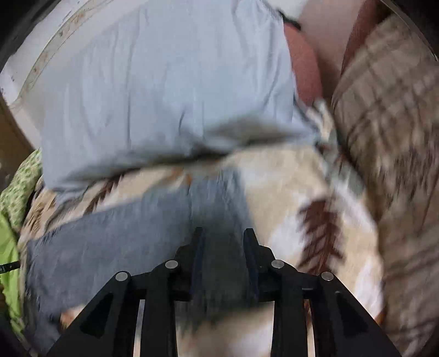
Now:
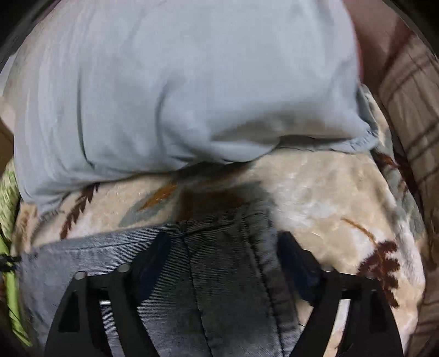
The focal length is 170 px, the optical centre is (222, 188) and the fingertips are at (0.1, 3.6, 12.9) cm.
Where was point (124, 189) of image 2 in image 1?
[146, 173]
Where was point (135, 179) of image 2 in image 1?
[154, 166]
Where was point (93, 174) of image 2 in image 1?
[128, 161]
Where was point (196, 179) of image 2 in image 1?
[195, 165]
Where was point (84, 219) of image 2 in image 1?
[112, 197]
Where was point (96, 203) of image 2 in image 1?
[122, 185]
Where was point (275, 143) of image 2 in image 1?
[242, 139]
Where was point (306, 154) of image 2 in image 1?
[265, 146]
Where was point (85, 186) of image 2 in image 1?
[113, 176]
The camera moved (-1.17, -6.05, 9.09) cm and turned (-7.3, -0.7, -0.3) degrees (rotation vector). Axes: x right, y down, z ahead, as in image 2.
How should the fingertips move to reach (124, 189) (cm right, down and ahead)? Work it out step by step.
In image 1: (146, 173)
Lens distortion: too large to triangulate
Estimated depth ≈ 17.4 cm
Right of the camera ≈ -11.3 cm
Down from the camera ≈ 0.1 cm
From the fingertips = (right, down, depth) − fingertips = (-11.3, 0.1, 17.4) − (0.1, 3.6, 12.9) = (-11.4, -3.5, 4.5) cm
If I closed now, would that point be between the fingertips? no
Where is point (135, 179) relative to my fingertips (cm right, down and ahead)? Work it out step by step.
In image 1: (154, 166)
Lens distortion: small
With the camera's turn undone = (154, 166) rotated by (7.3, 0.7, 0.3) degrees = (155, 143)
Parallax in y = 143 − 179 = -36 px
Pixels from centre = 143 − 188 = -45 px
Depth = (focal length × move down − pixels from centre × move ahead) / parallax = (170 × (-6.05) − (-45) × 9.09) / (-36) = (-1028.5 − (-409.05)) / (-36) = -619.45 / (-36) = 17.2 cm
Right of the camera ≈ -9.7 cm
Down from the camera ≈ -1.1 cm
From the fingertips = (right, down, depth) − fingertips = (-9.7, -1.1, 17.2) − (0.1, 3.6, 12.9) = (-9.8, -4.7, 4.3) cm
If I closed now, would that point be between the fingertips? no
